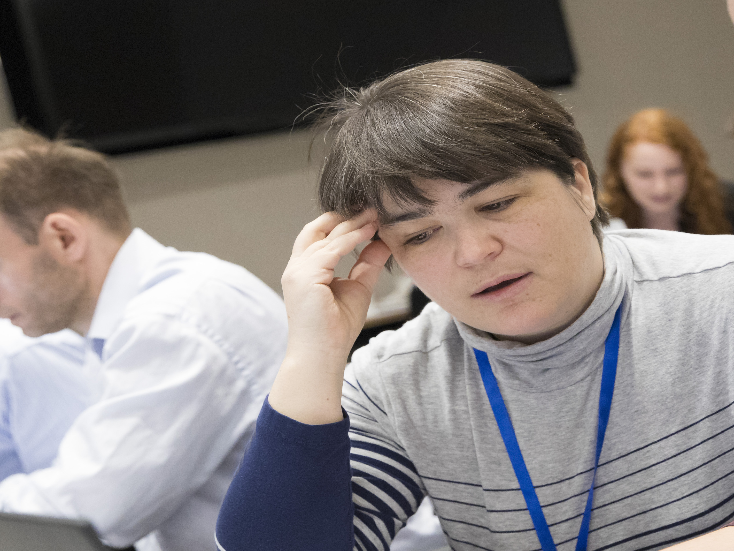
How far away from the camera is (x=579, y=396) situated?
140cm

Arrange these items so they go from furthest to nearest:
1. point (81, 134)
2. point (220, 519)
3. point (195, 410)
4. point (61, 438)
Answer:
point (81, 134) → point (61, 438) → point (195, 410) → point (220, 519)

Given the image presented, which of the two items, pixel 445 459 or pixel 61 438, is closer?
pixel 445 459

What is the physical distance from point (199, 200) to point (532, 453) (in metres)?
3.09

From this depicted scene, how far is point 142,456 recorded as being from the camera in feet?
6.62

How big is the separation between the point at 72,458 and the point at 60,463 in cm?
4

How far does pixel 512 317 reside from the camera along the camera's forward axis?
53.1 inches

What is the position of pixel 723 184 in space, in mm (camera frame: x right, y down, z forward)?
(1364, -347, 4508)

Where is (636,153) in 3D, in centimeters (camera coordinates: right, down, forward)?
(94, -43, 415)

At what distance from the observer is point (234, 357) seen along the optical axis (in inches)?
83.2

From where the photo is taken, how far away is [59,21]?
13.5 ft

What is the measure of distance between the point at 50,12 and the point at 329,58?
1.01 meters

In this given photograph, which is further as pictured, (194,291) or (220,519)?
(194,291)

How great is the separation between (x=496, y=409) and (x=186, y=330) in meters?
0.83

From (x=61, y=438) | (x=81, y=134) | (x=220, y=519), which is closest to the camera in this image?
(x=220, y=519)

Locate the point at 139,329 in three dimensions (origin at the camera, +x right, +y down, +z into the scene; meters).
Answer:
(-0.39, 0.09, 2.09)

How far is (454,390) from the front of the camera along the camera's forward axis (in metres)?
1.44

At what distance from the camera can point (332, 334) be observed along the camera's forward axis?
54.0 inches

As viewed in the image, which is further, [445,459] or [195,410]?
[195,410]

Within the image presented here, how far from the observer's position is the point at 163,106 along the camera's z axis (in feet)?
14.0

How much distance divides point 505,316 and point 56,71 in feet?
10.1

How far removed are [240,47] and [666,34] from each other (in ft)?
6.89

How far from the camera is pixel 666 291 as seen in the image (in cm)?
143
